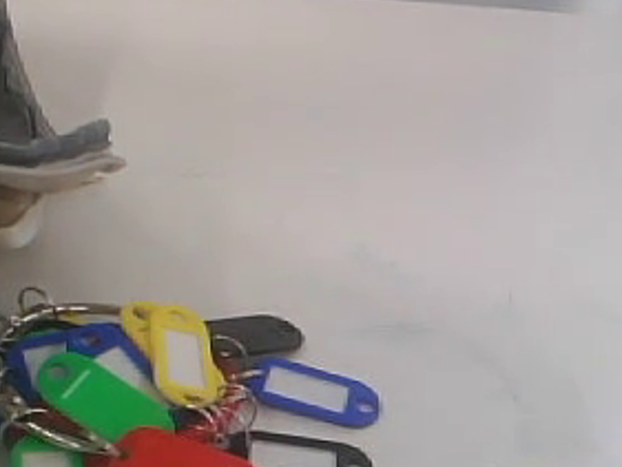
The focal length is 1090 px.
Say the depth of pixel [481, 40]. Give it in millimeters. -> 676
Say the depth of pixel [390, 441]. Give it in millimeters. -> 371
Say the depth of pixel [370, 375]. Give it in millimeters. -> 399
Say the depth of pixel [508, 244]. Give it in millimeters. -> 485
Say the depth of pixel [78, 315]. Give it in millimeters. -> 388
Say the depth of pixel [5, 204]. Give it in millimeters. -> 363
